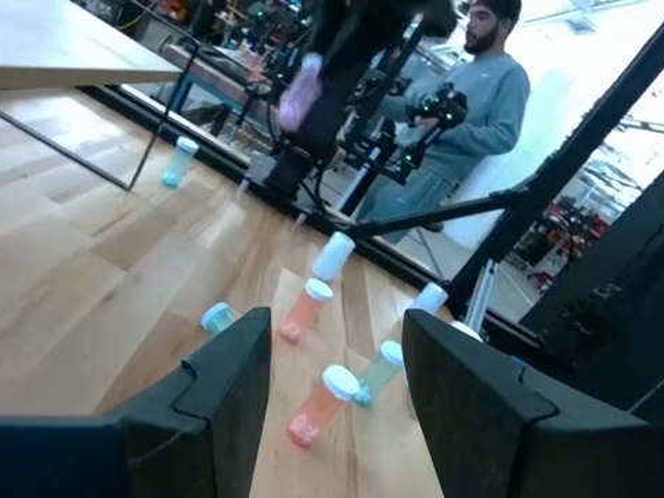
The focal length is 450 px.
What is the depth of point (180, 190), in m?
0.59
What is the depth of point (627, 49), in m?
3.45
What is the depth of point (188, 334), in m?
0.36
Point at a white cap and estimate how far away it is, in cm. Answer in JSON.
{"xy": [343, 385], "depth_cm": 30.8}
